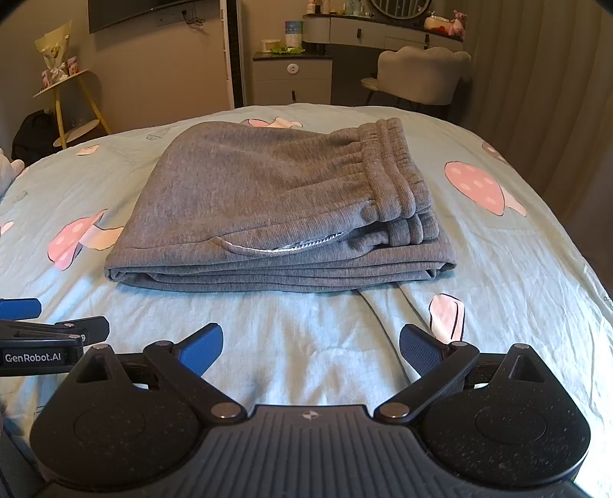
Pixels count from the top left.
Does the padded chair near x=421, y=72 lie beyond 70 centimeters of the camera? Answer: yep
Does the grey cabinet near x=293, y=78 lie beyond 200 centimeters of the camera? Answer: nope
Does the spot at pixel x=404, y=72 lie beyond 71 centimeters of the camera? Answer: yep
